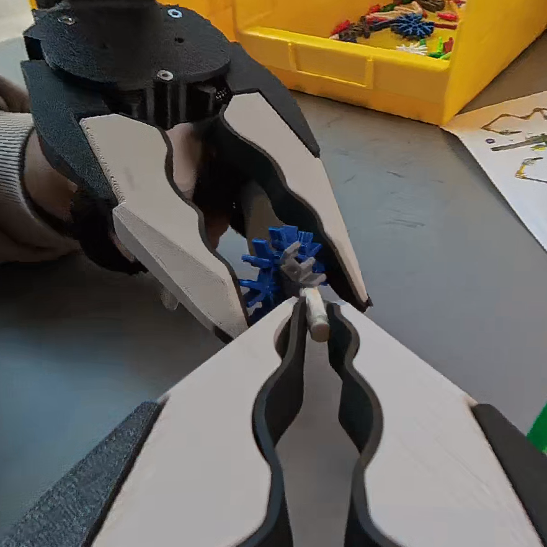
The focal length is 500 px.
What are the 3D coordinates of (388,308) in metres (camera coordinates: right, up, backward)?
(0.064, -0.022, -0.270)

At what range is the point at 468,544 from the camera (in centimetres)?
6.2

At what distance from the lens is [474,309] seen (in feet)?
0.855

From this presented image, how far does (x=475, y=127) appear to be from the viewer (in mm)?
395

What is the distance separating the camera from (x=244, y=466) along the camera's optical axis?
7.8cm

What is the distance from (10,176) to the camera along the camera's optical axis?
0.888 ft

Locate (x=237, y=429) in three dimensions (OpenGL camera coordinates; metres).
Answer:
(-0.006, -0.029, -0.087)

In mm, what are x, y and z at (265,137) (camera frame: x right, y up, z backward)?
(-1, 50, -208)

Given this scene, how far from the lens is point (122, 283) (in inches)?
12.54

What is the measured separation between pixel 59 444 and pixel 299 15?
1.475 ft

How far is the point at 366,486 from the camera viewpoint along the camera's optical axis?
0.073m

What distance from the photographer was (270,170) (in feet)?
0.661

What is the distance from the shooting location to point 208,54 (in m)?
0.225
